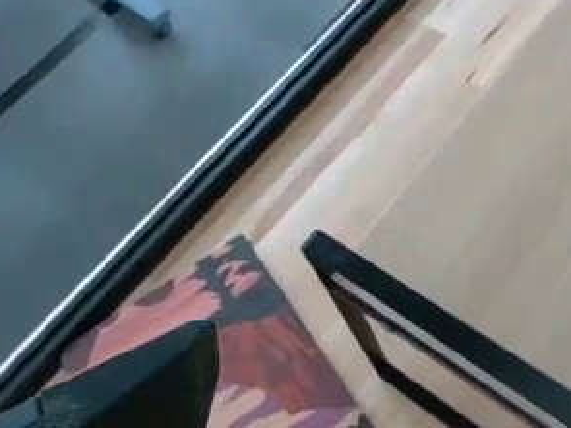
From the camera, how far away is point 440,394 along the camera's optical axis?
14.89 inches

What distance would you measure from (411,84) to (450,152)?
24.1 cm

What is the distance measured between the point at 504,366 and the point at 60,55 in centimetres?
203.6

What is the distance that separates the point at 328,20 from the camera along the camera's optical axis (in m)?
1.755

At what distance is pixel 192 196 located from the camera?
1.646ft

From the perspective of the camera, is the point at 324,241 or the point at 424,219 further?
the point at 424,219

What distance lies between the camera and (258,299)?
45.0 cm

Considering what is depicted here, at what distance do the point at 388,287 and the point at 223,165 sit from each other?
0.299 m

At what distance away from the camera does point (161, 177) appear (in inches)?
64.70

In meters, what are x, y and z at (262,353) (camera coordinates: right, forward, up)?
(-0.014, 0.426, -0.094)

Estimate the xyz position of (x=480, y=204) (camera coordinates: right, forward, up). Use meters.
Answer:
(0.087, 0.270, 0.004)

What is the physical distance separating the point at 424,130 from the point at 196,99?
133.3 centimetres

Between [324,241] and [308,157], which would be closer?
[324,241]

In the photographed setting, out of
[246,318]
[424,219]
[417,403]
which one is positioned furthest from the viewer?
[246,318]

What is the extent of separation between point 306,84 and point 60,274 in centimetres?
121.4

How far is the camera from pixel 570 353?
0.739 feet

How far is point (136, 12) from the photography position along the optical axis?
75.80 inches

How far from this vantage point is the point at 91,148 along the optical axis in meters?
1.770

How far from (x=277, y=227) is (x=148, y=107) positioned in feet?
4.557

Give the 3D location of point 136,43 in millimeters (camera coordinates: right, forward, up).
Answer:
(-431, 1945, 501)

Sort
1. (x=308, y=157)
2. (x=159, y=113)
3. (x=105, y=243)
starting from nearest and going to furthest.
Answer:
(x=308, y=157) → (x=105, y=243) → (x=159, y=113)

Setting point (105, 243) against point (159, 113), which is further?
point (159, 113)

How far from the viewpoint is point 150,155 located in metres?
1.695
